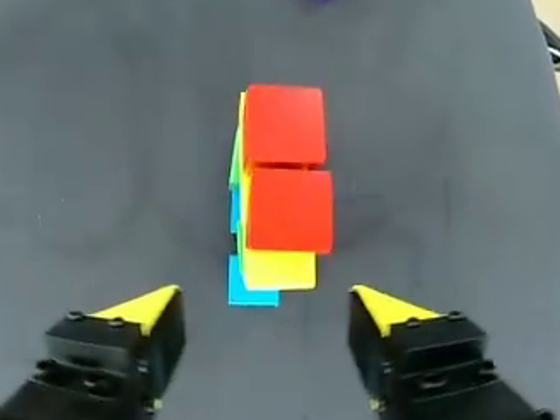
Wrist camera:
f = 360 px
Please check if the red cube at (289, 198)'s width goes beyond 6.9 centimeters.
No

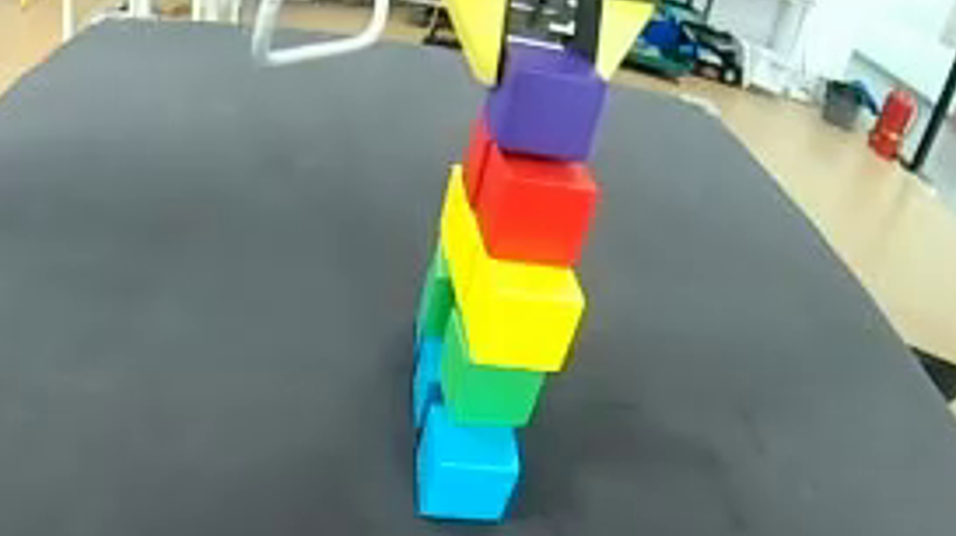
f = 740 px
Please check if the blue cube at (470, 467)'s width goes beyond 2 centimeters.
Yes

